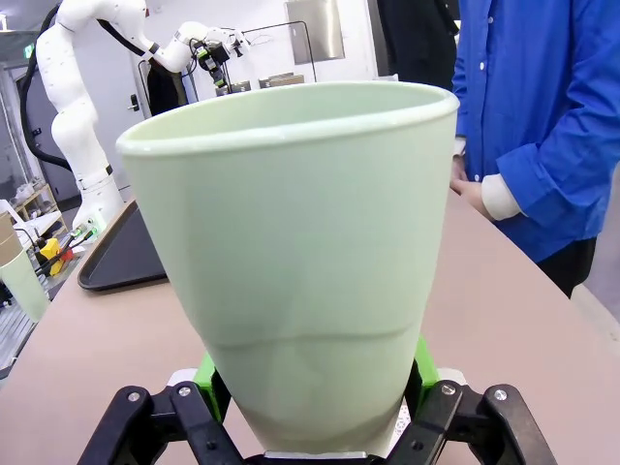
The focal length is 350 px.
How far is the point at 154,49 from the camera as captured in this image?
2.865 ft

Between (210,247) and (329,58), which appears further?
(329,58)

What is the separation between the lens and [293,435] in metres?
0.101

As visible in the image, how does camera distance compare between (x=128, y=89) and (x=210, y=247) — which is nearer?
(x=210, y=247)

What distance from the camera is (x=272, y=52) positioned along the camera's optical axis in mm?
3557

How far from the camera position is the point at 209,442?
0.076 metres

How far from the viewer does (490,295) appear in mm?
288

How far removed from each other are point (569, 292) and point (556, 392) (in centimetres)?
47.2

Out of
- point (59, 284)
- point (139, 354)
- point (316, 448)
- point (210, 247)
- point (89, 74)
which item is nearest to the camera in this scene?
point (210, 247)

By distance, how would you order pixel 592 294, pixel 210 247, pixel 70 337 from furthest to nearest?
pixel 592 294, pixel 70 337, pixel 210 247

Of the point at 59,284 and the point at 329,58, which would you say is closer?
the point at 59,284

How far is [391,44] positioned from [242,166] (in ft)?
8.177

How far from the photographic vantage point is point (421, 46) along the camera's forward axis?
187.5cm

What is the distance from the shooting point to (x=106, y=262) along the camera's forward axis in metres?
0.465

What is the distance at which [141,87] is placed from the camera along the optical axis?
132.89 inches

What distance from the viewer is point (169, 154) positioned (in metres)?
0.052

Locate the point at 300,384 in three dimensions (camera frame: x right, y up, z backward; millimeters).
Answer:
(-3, -36, -85)

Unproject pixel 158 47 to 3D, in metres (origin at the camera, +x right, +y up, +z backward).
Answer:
(-0.466, 0.582, -0.884)

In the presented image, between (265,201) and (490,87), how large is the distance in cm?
61.9

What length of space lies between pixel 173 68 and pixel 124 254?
749 millimetres

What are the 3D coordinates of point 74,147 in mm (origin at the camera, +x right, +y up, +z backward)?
(-607, 237, -733)

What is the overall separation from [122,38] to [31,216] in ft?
8.741

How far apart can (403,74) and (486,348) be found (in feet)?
7.249
